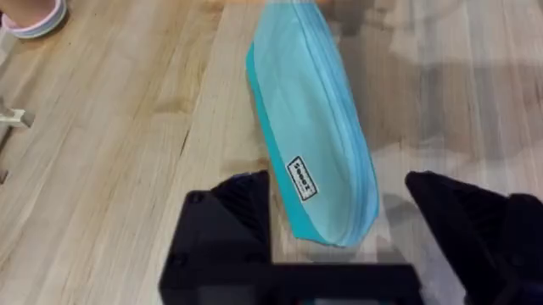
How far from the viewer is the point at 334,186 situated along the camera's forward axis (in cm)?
20.1

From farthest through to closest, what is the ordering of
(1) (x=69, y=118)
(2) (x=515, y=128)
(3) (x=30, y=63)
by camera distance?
(3) (x=30, y=63), (1) (x=69, y=118), (2) (x=515, y=128)

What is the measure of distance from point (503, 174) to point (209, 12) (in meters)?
0.36

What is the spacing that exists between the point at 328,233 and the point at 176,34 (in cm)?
30.6

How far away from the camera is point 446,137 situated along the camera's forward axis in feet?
0.94

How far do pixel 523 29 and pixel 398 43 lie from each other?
128mm

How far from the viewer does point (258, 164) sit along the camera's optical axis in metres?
0.30

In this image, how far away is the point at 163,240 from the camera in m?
0.28

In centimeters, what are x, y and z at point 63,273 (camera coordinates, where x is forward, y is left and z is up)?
(27.7, 18.5, -10.6)

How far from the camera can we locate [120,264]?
0.27 meters

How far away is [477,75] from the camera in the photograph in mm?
308

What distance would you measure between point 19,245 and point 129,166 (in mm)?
122

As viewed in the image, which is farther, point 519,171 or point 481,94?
point 481,94

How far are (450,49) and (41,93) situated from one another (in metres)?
0.47

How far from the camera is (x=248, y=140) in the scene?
30.9cm

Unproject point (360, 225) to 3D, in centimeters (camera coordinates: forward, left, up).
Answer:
(20.3, -6.0, -4.6)

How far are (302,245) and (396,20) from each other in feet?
0.89

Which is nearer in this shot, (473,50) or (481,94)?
(481,94)

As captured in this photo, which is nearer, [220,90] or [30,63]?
[220,90]

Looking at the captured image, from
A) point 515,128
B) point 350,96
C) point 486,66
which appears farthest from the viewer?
point 486,66

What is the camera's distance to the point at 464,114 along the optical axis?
0.29 metres

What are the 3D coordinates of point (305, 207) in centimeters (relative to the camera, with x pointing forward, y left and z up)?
(23.1, -2.7, -3.9)

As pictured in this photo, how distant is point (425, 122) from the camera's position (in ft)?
0.97
